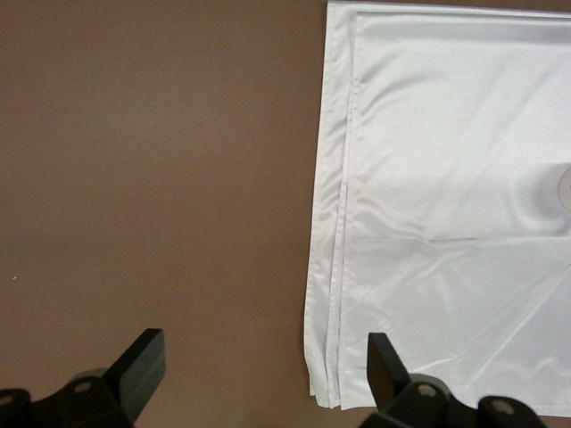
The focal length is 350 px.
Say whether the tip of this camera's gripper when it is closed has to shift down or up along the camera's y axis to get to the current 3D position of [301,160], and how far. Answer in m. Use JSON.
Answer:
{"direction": "up", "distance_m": 0.156}

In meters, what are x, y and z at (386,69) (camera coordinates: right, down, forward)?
(0.155, -0.234, 0.542)

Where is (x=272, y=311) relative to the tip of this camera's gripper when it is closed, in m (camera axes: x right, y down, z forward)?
(-0.018, 0.106, 0.456)

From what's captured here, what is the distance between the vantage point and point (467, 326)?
631 millimetres

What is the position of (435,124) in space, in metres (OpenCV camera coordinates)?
(0.240, -0.152, 0.560)

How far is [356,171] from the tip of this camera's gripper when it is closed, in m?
0.449

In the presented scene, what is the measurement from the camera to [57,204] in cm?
57.6

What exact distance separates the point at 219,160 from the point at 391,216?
0.991ft

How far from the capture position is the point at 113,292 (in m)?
0.608

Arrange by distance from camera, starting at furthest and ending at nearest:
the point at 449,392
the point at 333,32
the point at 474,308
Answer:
1. the point at 474,308
2. the point at 333,32
3. the point at 449,392

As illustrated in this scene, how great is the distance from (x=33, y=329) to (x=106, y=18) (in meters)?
0.547

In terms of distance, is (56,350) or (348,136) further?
(56,350)

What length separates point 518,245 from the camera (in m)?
0.603

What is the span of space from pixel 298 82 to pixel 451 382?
61.2 centimetres

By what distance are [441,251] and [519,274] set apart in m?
0.153

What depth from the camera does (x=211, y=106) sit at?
0.551 metres

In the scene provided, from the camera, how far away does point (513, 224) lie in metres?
0.595

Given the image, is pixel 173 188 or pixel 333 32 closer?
pixel 333 32

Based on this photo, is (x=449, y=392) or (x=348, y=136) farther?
(x=348, y=136)

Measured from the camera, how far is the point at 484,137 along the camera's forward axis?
566 millimetres

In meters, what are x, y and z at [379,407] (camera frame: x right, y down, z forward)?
(0.034, 0.070, 0.128)

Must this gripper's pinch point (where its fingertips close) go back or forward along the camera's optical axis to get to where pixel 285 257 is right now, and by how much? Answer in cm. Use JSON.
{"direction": "forward", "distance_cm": 43.6}

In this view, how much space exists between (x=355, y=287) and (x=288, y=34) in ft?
1.417

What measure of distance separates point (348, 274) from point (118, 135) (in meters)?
0.449

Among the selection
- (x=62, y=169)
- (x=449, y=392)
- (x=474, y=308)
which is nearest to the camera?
(x=449, y=392)

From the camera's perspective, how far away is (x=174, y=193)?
576mm

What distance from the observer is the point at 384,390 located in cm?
12.5
